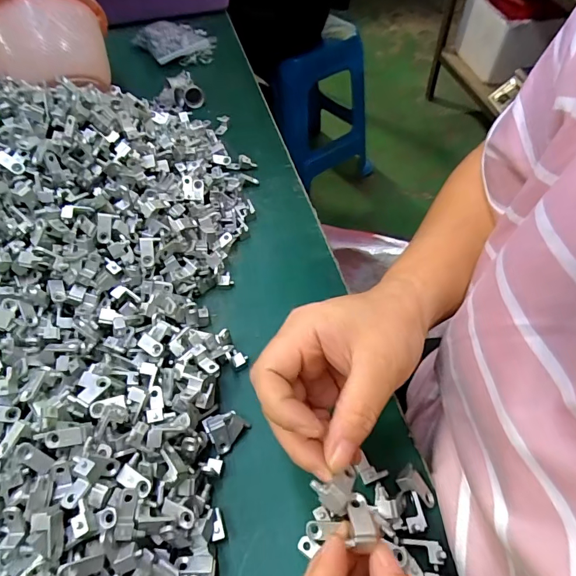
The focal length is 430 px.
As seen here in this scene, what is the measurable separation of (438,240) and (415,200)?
1220 millimetres

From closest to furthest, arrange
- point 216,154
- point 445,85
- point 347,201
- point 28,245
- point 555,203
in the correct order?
point 555,203 < point 28,245 < point 216,154 < point 347,201 < point 445,85

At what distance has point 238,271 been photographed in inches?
15.03

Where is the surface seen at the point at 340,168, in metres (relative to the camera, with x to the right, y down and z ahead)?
(0.171, -0.391, 1.389)

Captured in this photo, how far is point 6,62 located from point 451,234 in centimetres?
52.4

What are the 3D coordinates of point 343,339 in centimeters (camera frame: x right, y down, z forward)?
(2.9, 2.7, 22.4)

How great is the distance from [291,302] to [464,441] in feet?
0.574

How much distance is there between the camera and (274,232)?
411 millimetres

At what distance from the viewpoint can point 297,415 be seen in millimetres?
206

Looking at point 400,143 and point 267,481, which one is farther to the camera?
point 400,143

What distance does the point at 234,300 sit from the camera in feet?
1.197

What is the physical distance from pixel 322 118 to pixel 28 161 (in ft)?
4.525

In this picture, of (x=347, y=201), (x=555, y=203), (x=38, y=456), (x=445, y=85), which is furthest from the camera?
(x=445, y=85)

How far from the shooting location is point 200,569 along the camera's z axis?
24.0cm

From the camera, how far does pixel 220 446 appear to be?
11.17 inches

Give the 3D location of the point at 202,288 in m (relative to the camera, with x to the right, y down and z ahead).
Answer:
(-0.073, 0.000, 0.360)

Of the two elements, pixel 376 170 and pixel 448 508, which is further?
pixel 376 170

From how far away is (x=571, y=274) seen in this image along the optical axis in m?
0.179

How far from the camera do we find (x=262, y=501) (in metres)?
0.269

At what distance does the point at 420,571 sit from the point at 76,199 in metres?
0.348

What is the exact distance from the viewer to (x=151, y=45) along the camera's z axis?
61.5 cm

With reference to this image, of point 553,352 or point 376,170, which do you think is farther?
point 376,170

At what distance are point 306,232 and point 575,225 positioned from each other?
0.254 metres
